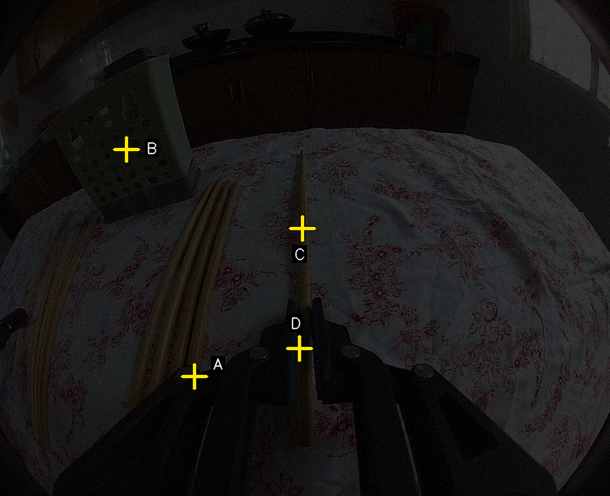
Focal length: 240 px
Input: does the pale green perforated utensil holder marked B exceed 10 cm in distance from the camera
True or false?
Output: True.
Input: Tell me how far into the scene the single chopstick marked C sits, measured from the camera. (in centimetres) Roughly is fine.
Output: 17
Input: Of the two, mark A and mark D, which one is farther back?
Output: mark D
